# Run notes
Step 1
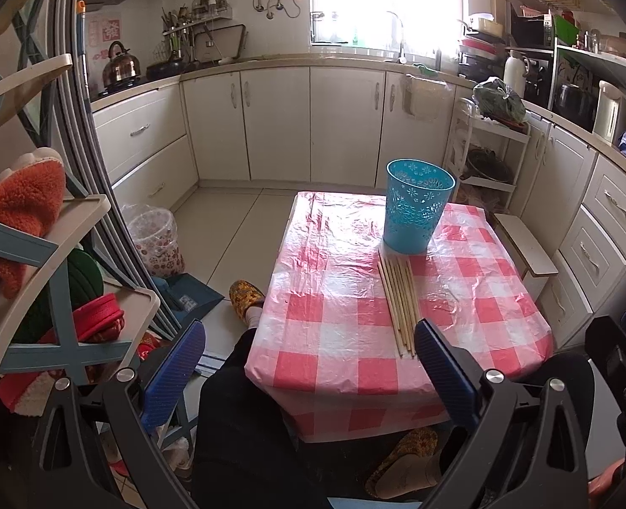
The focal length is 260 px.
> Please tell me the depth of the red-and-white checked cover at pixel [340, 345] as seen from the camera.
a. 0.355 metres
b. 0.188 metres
a. 0.355 metres
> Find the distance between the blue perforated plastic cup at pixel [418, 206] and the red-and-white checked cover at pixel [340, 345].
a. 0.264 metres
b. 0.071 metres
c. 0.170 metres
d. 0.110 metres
a. 0.264 metres
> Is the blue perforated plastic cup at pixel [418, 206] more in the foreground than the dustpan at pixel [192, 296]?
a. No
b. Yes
b. Yes
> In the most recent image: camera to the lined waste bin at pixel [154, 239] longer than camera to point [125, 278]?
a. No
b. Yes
b. Yes
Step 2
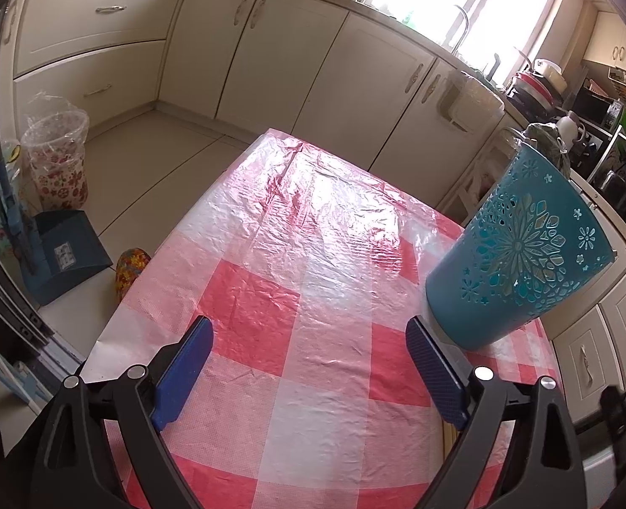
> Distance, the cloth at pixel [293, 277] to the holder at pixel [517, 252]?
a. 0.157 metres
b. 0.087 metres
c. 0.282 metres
a. 0.157 metres
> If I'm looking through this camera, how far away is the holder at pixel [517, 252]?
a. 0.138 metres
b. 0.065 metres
a. 0.138 metres
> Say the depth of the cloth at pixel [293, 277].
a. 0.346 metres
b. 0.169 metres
b. 0.169 metres
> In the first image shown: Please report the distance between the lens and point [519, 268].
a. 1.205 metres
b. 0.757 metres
b. 0.757 metres
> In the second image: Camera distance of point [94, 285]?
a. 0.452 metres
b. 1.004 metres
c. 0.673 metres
a. 0.452 metres
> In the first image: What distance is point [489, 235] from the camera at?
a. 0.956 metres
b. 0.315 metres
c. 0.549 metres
c. 0.549 metres
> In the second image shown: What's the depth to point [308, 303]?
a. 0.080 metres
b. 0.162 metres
b. 0.162 metres
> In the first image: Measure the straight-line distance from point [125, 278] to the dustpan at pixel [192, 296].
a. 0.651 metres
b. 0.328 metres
a. 0.651 metres
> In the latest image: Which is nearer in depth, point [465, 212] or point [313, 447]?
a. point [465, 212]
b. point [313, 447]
b. point [313, 447]
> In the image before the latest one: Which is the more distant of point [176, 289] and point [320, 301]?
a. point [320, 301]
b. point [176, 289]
b. point [176, 289]
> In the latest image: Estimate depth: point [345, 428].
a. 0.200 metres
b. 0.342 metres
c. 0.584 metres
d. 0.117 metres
d. 0.117 metres
